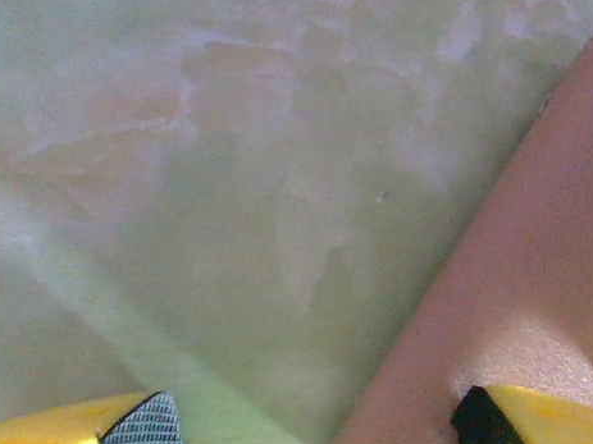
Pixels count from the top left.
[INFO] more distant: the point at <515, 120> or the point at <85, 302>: The point at <515, 120>.
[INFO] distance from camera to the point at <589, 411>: 7.5 cm.
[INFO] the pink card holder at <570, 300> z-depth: 9.9 cm.
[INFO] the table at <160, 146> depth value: 9.1 cm.
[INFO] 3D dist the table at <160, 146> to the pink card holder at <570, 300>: 8.5 cm.
